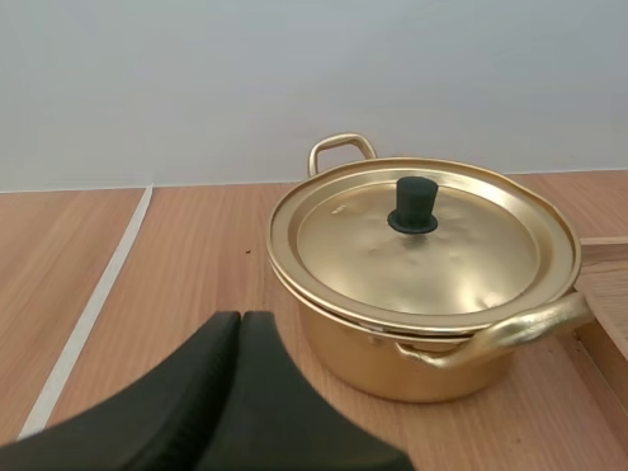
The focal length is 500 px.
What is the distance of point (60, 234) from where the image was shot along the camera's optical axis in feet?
1.393

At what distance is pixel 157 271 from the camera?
0.378m

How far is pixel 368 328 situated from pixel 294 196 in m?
0.121

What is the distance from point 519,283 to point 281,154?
28.6cm

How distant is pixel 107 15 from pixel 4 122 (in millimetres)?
151

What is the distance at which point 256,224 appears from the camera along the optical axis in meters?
0.431

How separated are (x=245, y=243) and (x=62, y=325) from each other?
0.148 m

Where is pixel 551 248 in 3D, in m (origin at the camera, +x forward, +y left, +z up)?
(0.265, -0.124, -0.006)

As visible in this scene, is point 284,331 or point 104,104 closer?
point 284,331

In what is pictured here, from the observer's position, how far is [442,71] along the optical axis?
43.8cm

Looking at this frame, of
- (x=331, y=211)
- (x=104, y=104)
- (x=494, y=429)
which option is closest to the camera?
(x=494, y=429)

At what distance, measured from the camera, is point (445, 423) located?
26.6 centimetres

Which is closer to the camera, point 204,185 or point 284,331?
point 284,331

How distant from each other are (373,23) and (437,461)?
33.2cm

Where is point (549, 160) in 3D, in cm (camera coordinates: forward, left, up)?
(49.1, -23.1, 7.4)

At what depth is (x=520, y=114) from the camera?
1.521 ft

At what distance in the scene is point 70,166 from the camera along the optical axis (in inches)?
18.78

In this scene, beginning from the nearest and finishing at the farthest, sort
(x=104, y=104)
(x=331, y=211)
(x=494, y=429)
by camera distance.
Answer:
1. (x=494, y=429)
2. (x=331, y=211)
3. (x=104, y=104)

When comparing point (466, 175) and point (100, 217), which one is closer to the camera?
point (466, 175)

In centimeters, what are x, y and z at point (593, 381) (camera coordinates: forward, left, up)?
(28.6, -15.5, -8.1)

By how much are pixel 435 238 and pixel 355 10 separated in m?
0.235

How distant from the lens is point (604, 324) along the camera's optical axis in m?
0.289

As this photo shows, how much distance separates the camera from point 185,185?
0.492 meters
